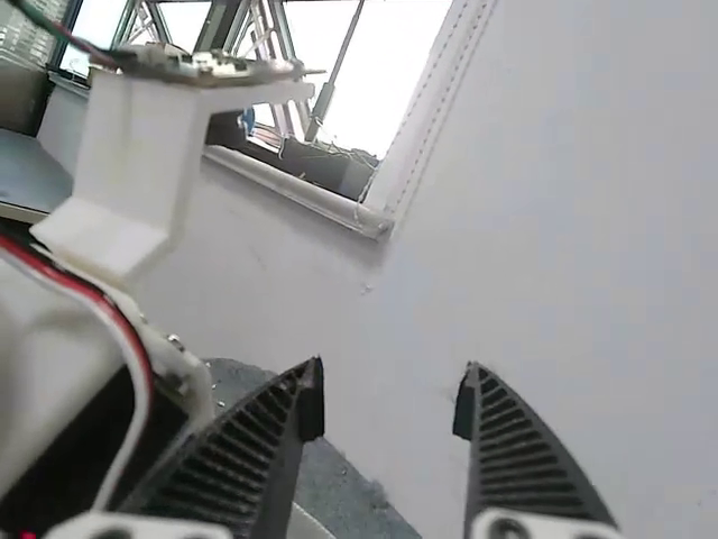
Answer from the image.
### I'd like the distance from the camera to the plain white wall near column 582, row 225. In inches, please.
17.4 inches

### I'd like the distance from the camera to the spot at pixel column 357, row 459. In inches, please.
21.7 inches

### I'd like the distance from the camera to the spot at pixel column 635, row 254. In inches, please.
16.1 inches

### I'd like the distance from the camera to the spot at pixel column 506, row 235. In inches, please.
19.0 inches

### I'd like the distance from the camera to the spot at pixel column 303, row 171. In inches, please.
27.0 inches

### I'd like the distance from the camera to the spot at pixel column 416, row 213. In inches, please.
21.7 inches

### How far back from the lens is the spot at pixel column 165, row 289 in inches?
33.6 inches

